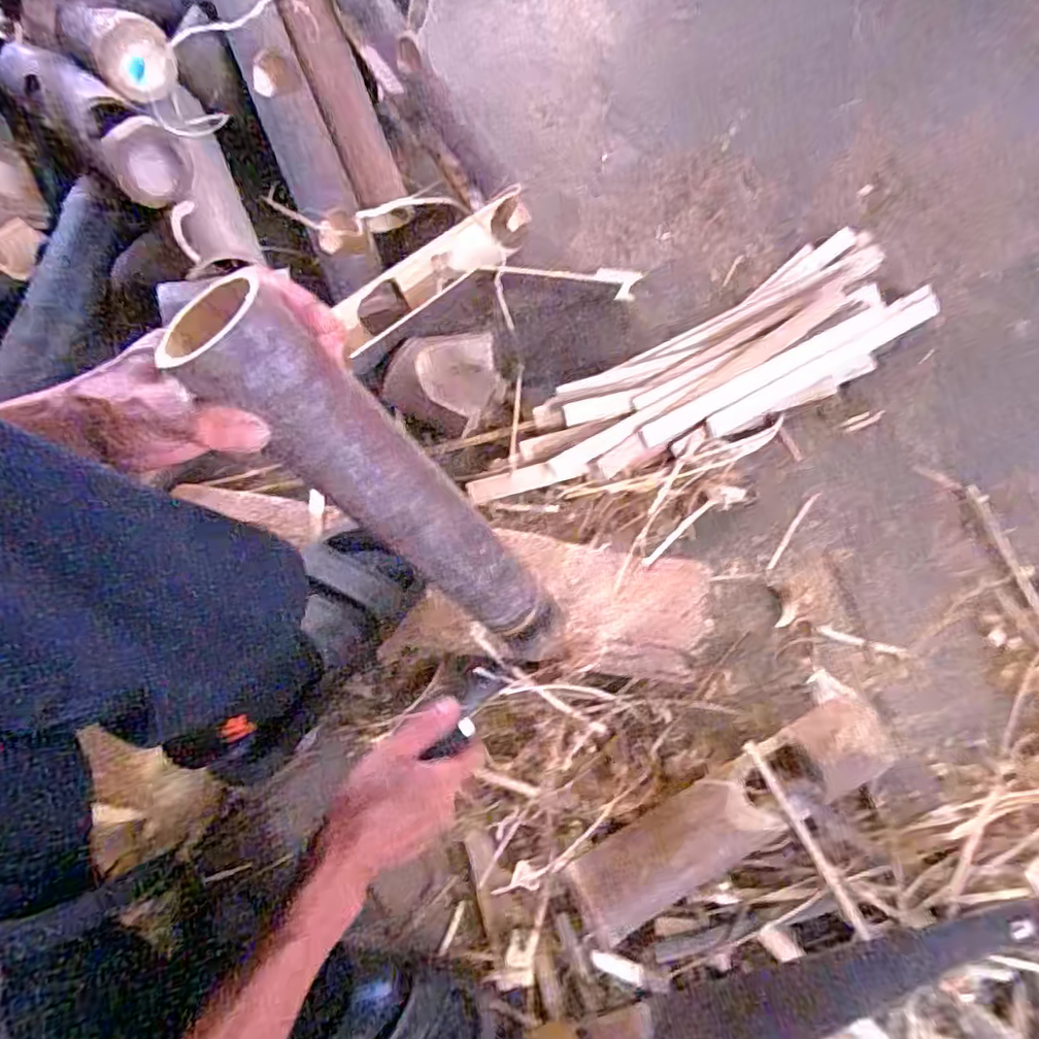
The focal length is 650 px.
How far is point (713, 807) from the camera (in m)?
0.549
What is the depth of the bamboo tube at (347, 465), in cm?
42.5
